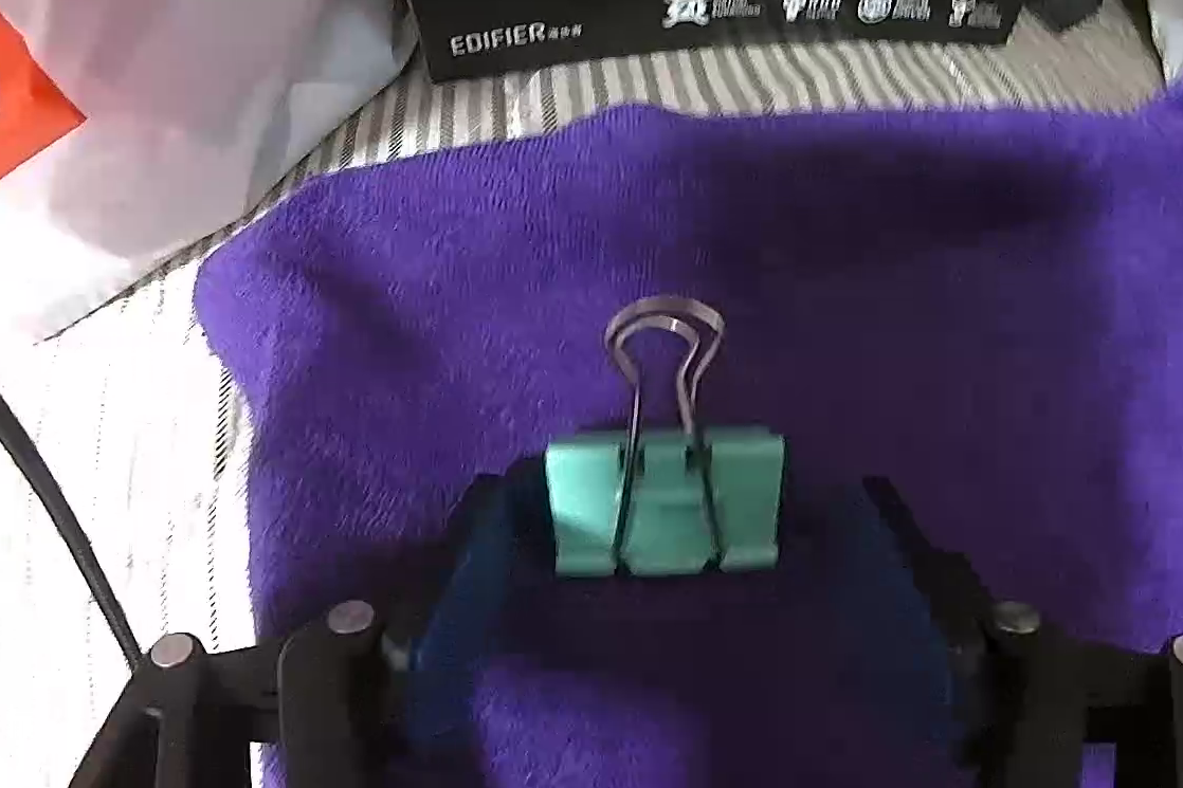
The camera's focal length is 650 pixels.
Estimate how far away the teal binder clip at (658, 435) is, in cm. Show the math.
True size ~ 3.4 cm
Edge pixels: (577, 437), (773, 434)
Size in the image = sqrt((773 - 577)**2 + (437 - 434)**2) = 196 px
Distance from the camera = focal length * true size / size in the image = 650 * 3.4 / 196 = 11.3 cm
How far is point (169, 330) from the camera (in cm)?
14.0
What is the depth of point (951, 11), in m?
0.19
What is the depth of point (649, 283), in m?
0.14
